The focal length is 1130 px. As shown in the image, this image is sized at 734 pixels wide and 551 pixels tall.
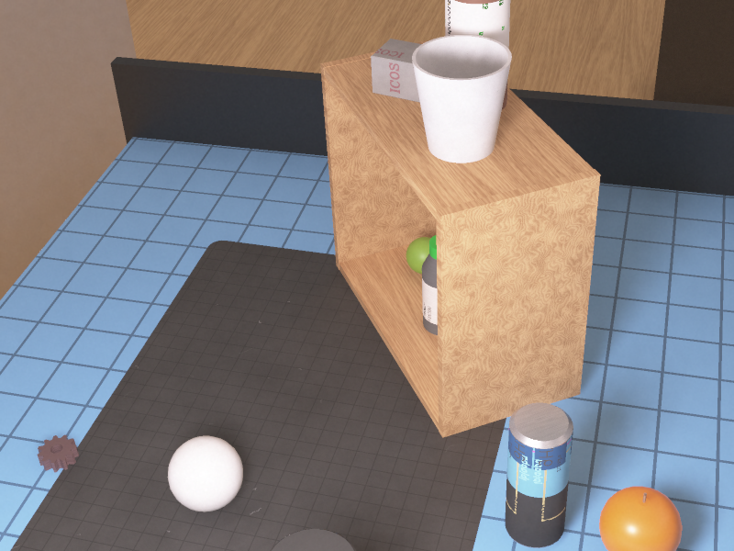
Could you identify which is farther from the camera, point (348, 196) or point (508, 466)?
point (348, 196)

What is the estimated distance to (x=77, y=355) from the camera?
124.3cm

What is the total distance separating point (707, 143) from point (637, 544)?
0.621 metres

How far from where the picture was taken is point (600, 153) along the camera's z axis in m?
1.441

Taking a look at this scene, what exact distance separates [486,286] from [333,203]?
316mm

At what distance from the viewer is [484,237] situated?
3.246 ft

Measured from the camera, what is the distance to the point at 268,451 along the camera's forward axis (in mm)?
1115

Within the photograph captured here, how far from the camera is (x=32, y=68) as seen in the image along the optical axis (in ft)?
6.825

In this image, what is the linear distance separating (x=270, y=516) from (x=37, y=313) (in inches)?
16.80

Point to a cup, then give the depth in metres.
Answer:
[464, 101], 0.975 metres

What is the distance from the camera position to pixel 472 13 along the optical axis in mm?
1025

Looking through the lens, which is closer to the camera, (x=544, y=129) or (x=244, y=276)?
(x=544, y=129)

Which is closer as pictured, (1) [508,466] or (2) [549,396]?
(1) [508,466]

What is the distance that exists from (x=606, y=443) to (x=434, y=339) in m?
0.220

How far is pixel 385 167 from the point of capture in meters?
1.285

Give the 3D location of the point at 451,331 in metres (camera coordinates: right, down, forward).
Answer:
(0.078, 0.052, 1.040)

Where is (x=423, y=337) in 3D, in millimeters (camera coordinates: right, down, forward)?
(61, 67, 1225)

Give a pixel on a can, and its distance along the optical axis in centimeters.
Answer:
[538, 474], 94.4 centimeters

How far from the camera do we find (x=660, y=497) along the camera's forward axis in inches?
38.10
